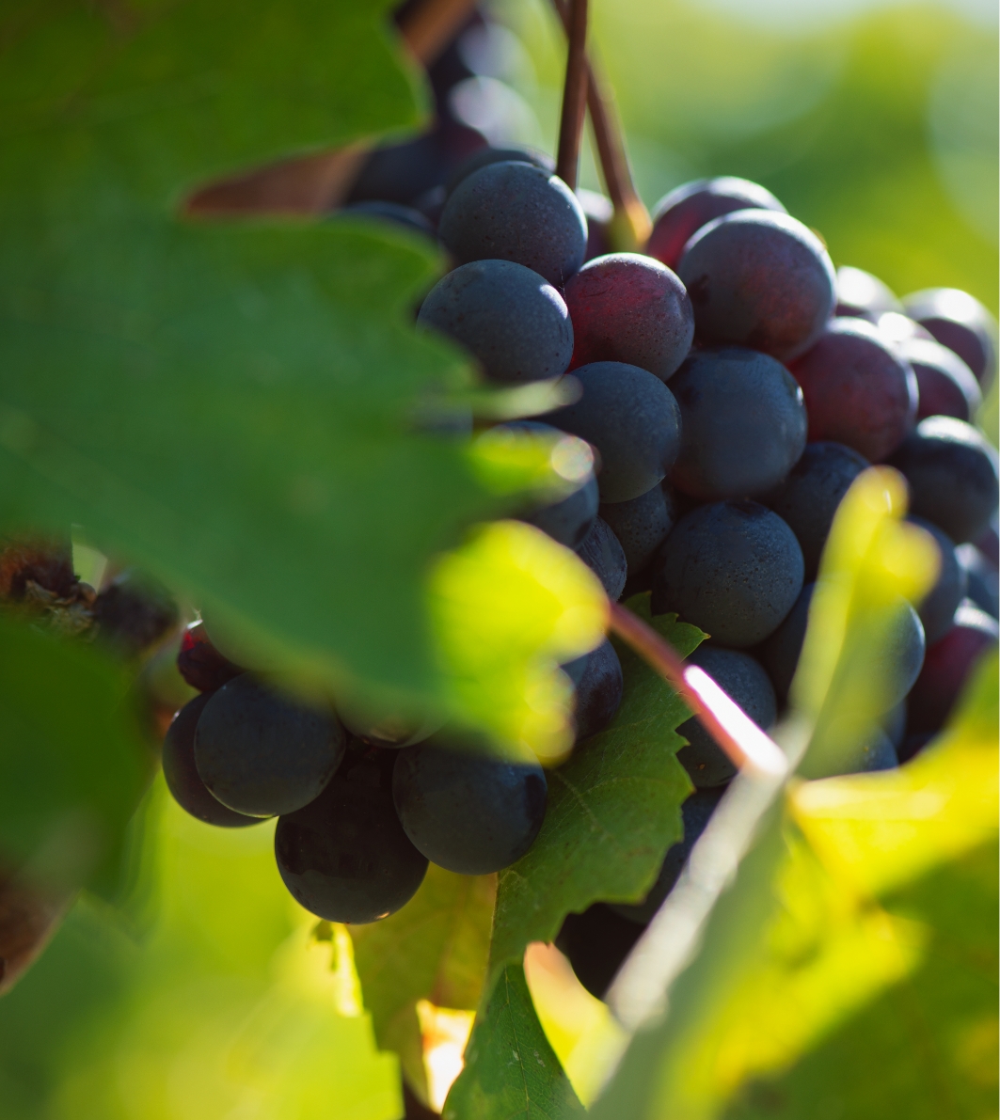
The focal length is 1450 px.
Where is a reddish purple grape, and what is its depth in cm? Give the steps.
Pixel: (758, 283)
Endpoints: (688, 244), (825, 321)
Span in pixels = √((825 - 688)² + (321 - 244)²) = 157 px
Actual span ≈ 1.7 cm
Depth = focal length · actual span / span in pixels = 1450 · 1.7 / 157 = 15.7 cm
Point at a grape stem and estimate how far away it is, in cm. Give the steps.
Pixel: (704, 697)
Endpoints: (611, 607), (782, 775)
Span in pixels = √((782 - 611)² + (775 - 607)²) = 240 px
Actual span ≈ 2.1 cm
Depth = focal length · actual span / span in pixels = 1450 · 2.1 / 240 = 12.7 cm
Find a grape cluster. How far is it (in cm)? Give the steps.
Pixel: (654, 512)
Endpoints: (284, 875), (876, 283)
Span in pixels = √((876 - 284)² + (875 - 283)²) = 837 px
Actual span ≈ 8.2 cm
Depth = focal length · actual span / span in pixels = 1450 · 8.2 / 837 = 14.2 cm
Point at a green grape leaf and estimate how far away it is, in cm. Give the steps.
Pixel: (605, 808)
Endpoints: (498, 966), (695, 629)
Span in pixels = √((695 - 498)² + (966 - 629)²) = 390 px
Actual span ≈ 3.5 cm
Depth = focal length · actual span / span in pixels = 1450 · 3.5 / 390 = 13.0 cm
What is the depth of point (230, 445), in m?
0.104
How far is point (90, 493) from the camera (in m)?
0.104
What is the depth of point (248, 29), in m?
0.111
